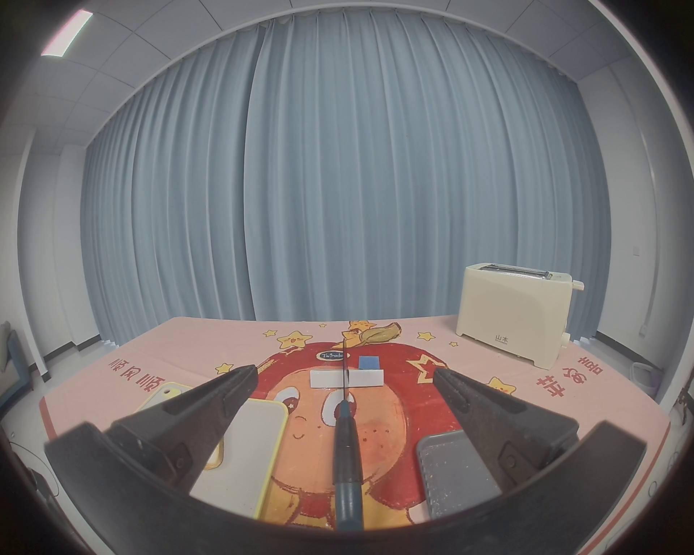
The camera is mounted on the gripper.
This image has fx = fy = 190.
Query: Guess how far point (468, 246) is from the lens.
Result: 930 mm
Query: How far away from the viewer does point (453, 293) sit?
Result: 1012 mm
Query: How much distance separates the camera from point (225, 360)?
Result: 334 mm
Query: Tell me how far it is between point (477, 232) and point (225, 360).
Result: 1238 mm
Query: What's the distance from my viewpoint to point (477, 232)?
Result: 921 mm
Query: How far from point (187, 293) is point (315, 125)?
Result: 1352 mm
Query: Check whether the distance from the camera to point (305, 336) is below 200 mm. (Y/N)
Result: N
